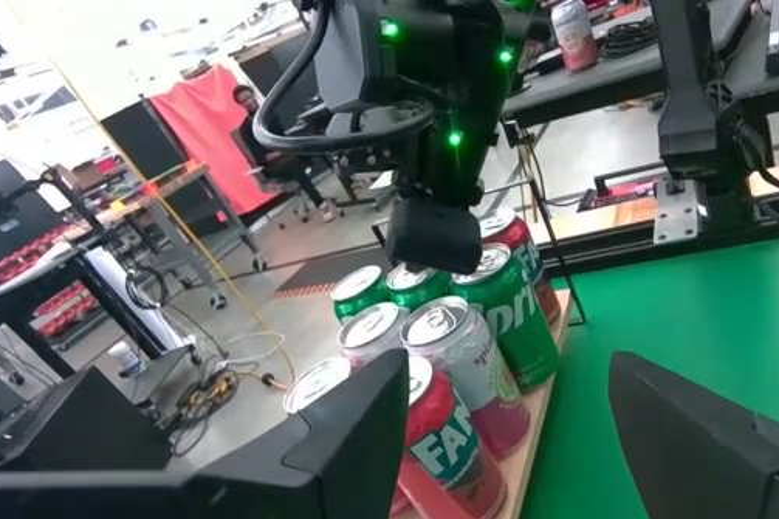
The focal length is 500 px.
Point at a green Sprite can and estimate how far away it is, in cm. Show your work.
Pixel: (358, 293)
Edge pixels: (335, 304), (380, 280)
Size in pixels = sqrt((380 - 335)^2 + (304 - 280)^2) = 51 px
Actual size: about 4.8 cm
Depth = focal length * actual size / size in pixels = 500 * 4.8 / 51 = 47.1 cm
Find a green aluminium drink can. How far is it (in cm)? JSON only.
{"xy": [496, 288], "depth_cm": 39.3}
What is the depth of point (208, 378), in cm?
291.2
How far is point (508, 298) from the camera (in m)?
0.40
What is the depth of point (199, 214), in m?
4.31
